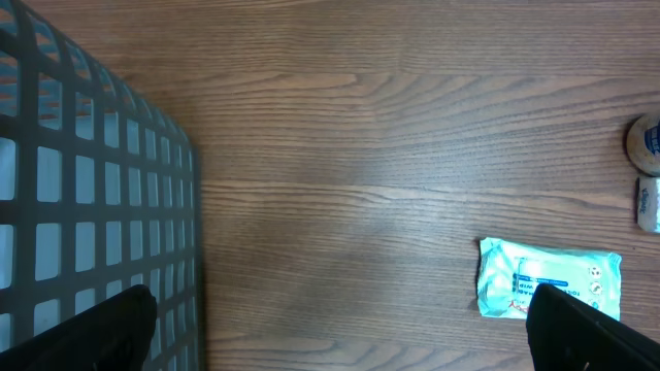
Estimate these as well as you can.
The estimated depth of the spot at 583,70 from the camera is 13.5 inches.
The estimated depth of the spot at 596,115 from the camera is 13.3 inches.
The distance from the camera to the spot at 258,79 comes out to 14.7 inches.
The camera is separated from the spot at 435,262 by 13.4 inches.
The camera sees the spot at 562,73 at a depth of 13.6 inches.
